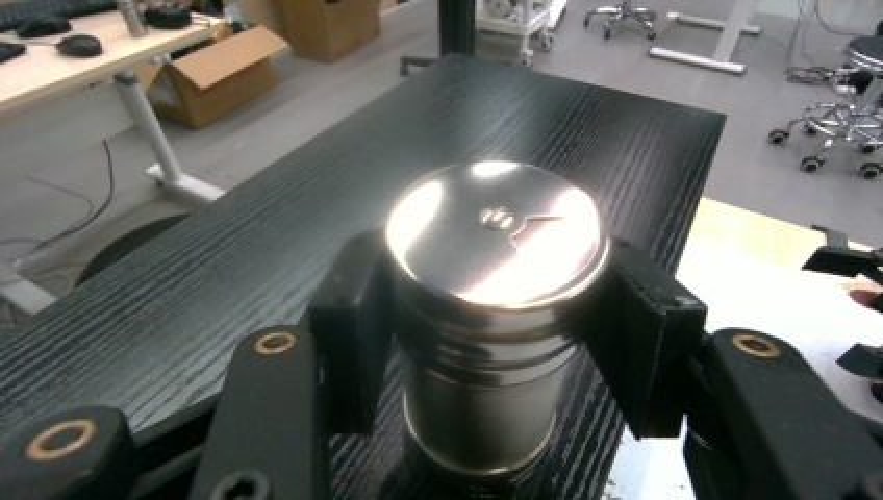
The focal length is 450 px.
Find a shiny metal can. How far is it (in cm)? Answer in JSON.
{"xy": [498, 240], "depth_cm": 8.0}
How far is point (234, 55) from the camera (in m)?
1.920
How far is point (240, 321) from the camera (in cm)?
16.4
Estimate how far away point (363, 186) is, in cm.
22.3
